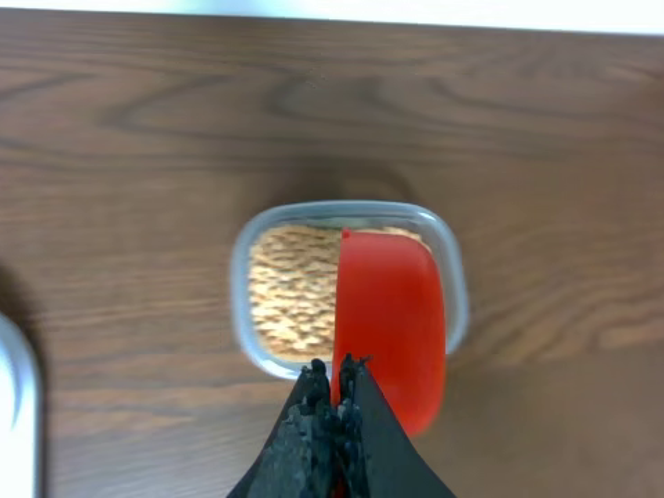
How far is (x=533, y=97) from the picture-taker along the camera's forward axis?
1.576ft

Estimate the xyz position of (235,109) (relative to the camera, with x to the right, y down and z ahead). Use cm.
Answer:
(-8.5, -12.4, 39.7)

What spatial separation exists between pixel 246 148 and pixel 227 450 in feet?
0.796

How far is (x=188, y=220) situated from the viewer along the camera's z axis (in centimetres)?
36.2

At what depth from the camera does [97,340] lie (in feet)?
1.063

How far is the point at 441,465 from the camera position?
1.176 feet

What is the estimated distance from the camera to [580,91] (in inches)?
19.64

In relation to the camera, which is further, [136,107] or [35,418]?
[136,107]

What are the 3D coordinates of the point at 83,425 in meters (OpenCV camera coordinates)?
(-0.173, 0.123, 0.309)

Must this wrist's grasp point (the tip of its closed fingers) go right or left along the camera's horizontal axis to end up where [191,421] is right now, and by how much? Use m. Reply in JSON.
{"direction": "left", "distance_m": 0.101}

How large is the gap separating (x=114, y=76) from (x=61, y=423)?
27.8 centimetres

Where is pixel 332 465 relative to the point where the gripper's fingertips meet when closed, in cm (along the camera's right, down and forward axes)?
(0.2, 0.0, -2.4)

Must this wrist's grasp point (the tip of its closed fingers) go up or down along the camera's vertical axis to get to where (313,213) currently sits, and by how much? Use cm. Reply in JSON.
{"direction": "up", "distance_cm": 5.9}

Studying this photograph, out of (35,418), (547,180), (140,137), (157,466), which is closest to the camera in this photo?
(35,418)

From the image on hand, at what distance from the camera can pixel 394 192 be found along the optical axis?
16.19 inches

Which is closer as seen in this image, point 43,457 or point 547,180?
point 43,457

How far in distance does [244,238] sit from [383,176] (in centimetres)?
16.9

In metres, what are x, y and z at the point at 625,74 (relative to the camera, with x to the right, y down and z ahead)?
(0.344, -0.205, 0.524)

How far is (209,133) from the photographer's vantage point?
1.264 ft

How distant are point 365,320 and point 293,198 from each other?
282 mm

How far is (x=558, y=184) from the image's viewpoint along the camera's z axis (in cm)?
45.7

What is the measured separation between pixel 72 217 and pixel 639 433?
1.702 feet

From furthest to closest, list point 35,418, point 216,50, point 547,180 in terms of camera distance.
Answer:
point 547,180 → point 216,50 → point 35,418

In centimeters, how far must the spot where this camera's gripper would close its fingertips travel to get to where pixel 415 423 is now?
3.4

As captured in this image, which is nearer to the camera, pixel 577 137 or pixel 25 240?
pixel 25 240

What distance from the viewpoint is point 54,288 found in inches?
12.85

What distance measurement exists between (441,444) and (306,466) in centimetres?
34.0
